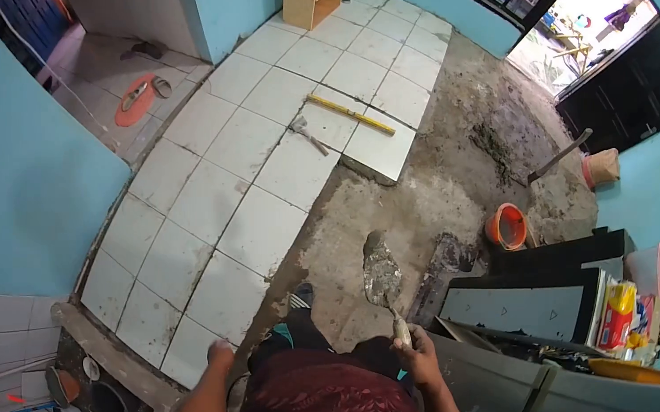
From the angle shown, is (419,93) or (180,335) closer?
(180,335)

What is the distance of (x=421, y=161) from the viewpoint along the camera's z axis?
5.369ft

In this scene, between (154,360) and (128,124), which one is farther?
(128,124)

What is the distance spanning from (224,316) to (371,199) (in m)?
1.01

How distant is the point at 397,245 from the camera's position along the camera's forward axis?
147.5cm

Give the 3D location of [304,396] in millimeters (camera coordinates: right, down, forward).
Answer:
(-37, 279, 331)

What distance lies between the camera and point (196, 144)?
4.792ft

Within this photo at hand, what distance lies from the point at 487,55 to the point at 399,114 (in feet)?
5.37

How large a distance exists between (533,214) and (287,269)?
71.21 inches

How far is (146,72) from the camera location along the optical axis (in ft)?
5.00

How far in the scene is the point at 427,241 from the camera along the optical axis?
151.9cm

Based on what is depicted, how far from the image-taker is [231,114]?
1508mm

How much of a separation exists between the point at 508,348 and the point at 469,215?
883mm

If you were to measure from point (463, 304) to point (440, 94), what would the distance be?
1.47m

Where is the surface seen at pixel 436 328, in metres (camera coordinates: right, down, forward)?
(0.593, 0.670, 1.326)

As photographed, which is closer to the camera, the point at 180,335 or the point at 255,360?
the point at 255,360

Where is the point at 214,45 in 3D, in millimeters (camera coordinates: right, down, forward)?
(-753, -1075, 1476)

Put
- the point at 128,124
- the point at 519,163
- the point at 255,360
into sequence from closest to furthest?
the point at 255,360 < the point at 128,124 < the point at 519,163

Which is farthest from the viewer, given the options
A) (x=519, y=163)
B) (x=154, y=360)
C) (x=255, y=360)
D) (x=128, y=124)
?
(x=519, y=163)

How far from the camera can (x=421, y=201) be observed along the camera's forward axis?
5.170ft

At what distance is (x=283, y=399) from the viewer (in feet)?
1.10

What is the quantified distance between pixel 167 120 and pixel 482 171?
6.934 ft

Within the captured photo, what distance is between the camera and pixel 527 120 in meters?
1.98
